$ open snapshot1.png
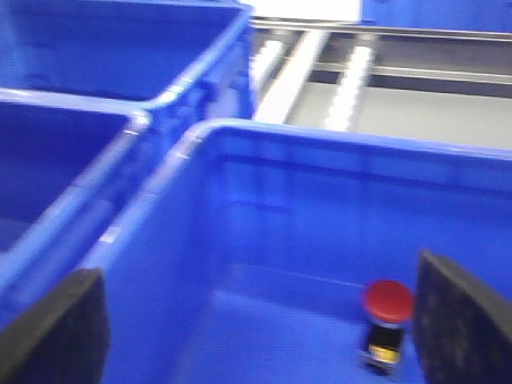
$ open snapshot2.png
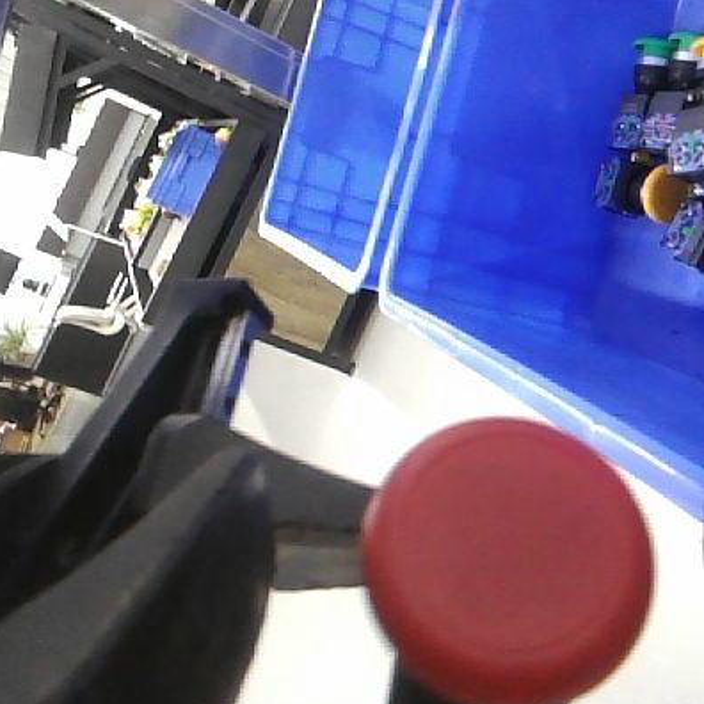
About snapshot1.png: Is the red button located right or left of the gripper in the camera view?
right

